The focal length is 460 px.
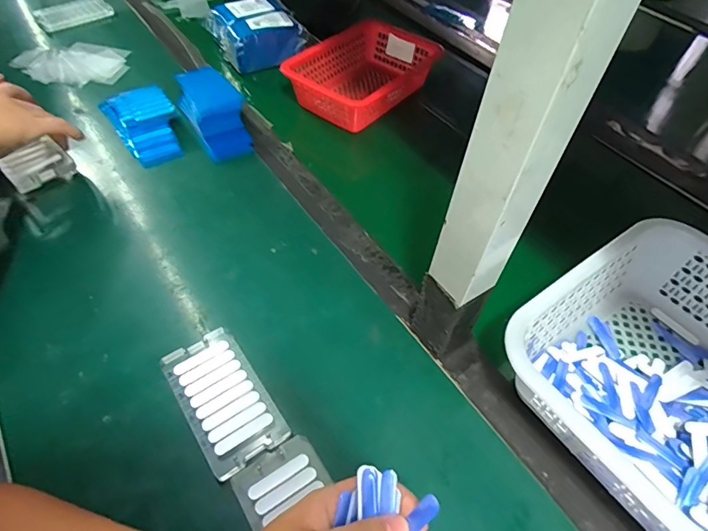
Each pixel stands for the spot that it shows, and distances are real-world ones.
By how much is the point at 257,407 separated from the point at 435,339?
166 millimetres

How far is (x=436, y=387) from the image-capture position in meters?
0.412

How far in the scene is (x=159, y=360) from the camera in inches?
16.46

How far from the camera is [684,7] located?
1.394 m

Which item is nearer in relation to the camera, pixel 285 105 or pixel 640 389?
pixel 640 389

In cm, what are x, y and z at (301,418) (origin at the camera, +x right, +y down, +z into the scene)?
(-4.5, 13.3, 39.5)

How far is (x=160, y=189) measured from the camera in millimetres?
569

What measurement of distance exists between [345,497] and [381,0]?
1.018 meters

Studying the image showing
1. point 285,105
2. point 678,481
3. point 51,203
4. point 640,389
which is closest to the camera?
point 678,481

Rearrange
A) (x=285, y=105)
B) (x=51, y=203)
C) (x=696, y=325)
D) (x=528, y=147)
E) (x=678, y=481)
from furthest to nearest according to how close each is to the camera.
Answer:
(x=285, y=105) → (x=51, y=203) → (x=696, y=325) → (x=678, y=481) → (x=528, y=147)

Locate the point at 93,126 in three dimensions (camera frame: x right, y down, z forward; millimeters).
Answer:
(-369, -197, 646)

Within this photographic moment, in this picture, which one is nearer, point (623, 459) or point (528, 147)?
point (528, 147)

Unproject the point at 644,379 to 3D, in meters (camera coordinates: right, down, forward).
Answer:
(0.274, 0.108, 0.431)

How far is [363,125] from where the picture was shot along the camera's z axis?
660mm

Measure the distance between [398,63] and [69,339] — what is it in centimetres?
63.8

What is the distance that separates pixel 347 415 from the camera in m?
0.396

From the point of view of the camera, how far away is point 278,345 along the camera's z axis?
1.453 ft

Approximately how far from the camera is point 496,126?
256 mm

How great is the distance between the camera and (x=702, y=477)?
35.6cm

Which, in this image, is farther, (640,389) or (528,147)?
(640,389)

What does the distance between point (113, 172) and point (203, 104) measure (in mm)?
154

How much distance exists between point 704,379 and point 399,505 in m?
0.341

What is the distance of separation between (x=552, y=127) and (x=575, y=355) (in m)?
0.276
